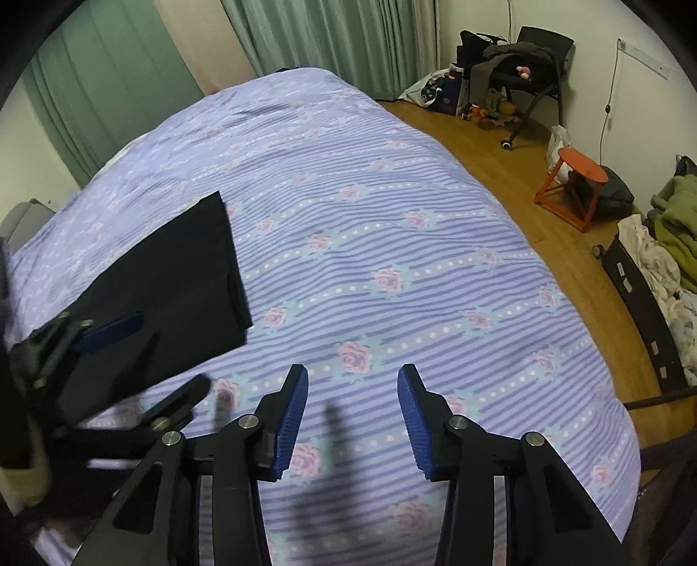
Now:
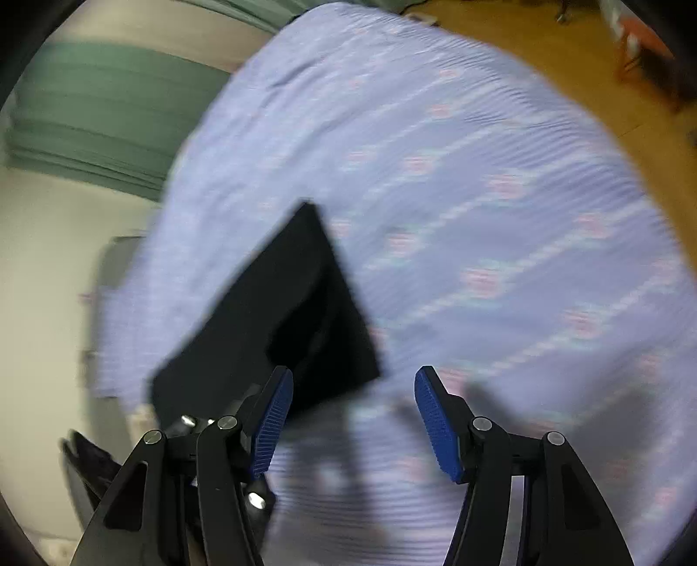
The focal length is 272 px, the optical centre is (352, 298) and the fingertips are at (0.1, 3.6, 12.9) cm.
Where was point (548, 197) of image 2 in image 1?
[453, 233]
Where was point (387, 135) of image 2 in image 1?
[328, 170]
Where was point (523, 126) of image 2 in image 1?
[442, 187]
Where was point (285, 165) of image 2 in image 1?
[227, 171]
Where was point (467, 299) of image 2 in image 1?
[372, 290]
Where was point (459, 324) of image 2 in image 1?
[362, 308]
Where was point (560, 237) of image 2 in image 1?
[460, 258]
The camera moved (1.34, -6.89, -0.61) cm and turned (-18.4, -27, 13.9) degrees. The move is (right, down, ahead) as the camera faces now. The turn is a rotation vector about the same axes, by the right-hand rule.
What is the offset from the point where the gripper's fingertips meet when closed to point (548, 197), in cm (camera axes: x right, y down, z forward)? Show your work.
Same point in image 1: (453, 233)
Lens distortion: too large to triangulate
Estimated depth ≈ 12.0 cm
Right of the camera ≈ 11.5 cm
Down from the camera ≈ -5.9 cm
Offset = (right, down, depth) - fingertips = (11.5, -5.9, 12.0) - (0.1, 3.6, 12.9) = (11.4, -9.5, -0.9) cm
Between the fingers? no
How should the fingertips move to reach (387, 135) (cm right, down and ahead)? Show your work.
Same point in image 1: (328, 170)
Lens distortion: too large to triangulate
Estimated depth ≈ 20.1 cm
Right of the camera ≈ 3.0 cm
Down from the camera ≈ -14.0 cm
Offset = (right, down, depth) - fingertips = (3.0, -14.0, 20.1) - (0.1, 3.6, 12.9) = (2.9, -17.6, 7.2) cm
Between the fingers? no
